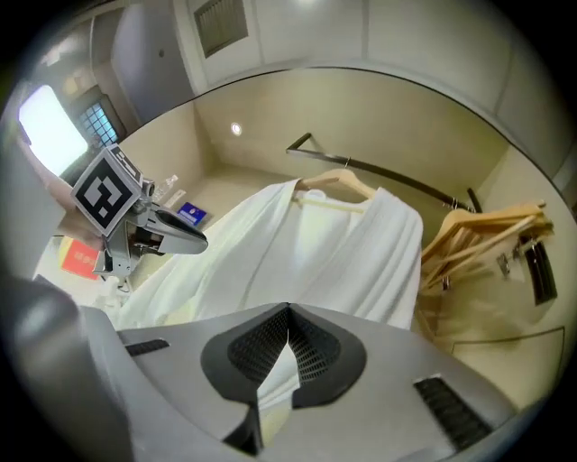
Q: In terms of depth, which comes first from the camera: the rail at pixel (396, 176) or the point at (244, 115)?
A: rail at pixel (396, 176)
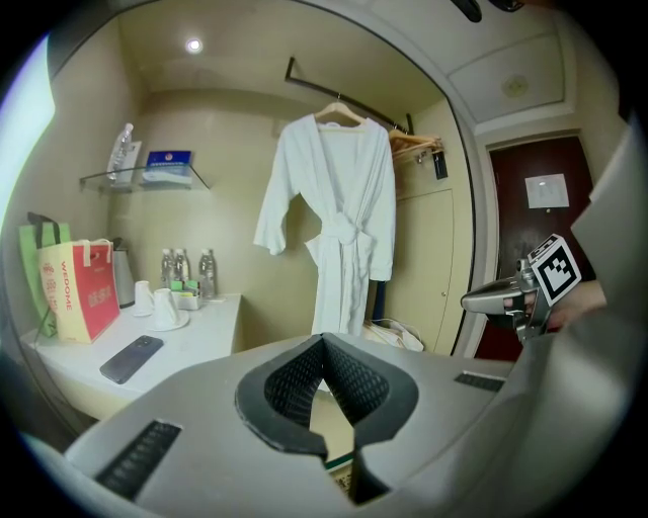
Q: In terms of depth, which comes first from the camera: the point at (292, 259) or the point at (352, 195)?
A: point at (352, 195)
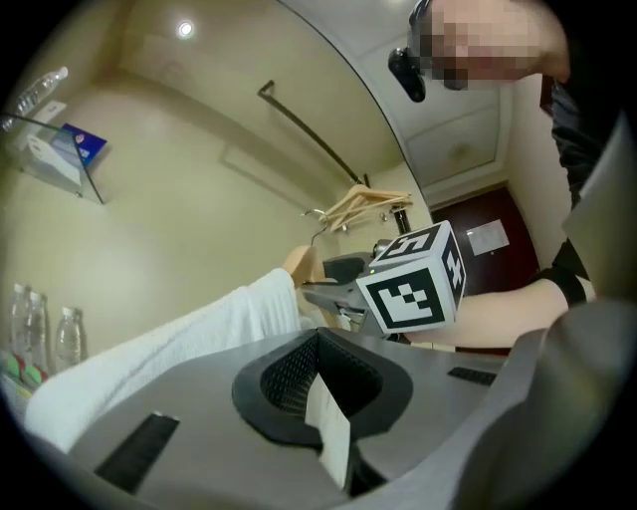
Q: In terms of depth, which comes first from the camera: the rail at pixel (314, 138) or the point at (366, 307)?
A: point at (366, 307)
